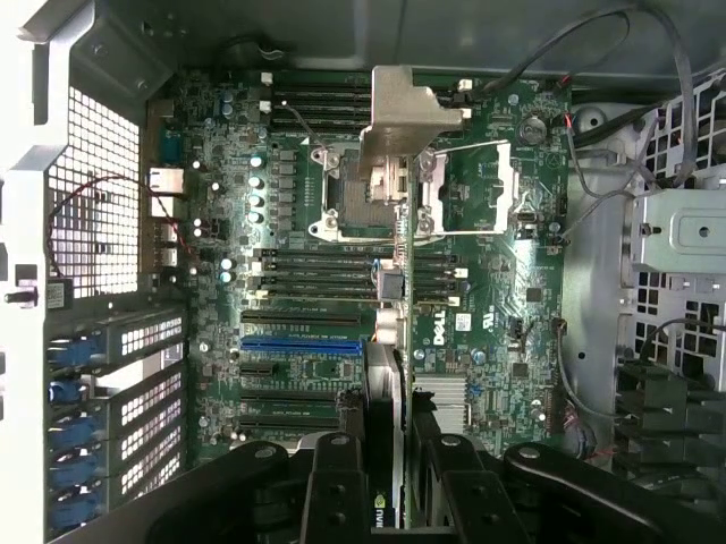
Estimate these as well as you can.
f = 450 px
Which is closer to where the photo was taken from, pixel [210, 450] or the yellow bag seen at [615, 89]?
Not in the image

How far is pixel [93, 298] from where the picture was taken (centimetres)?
About 24 centimeters

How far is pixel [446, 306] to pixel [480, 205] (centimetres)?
About 8 centimeters

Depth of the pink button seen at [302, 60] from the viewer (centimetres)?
Not found

